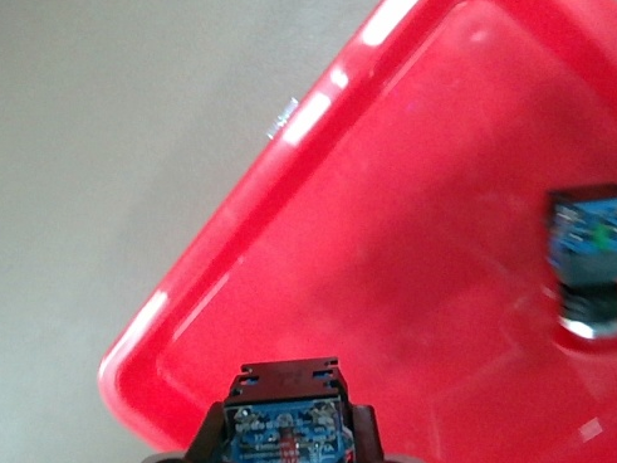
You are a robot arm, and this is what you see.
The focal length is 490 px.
the red-bodied button seen at [288, 425]-to-loose red button seen at [595, 261] depth gap (inches) = 3
farther of pixel [406, 97] and pixel [323, 461] = pixel [406, 97]
pixel [334, 195] camera depth (inches) = 10
distance camera to pixel [181, 225] (inches) = 11
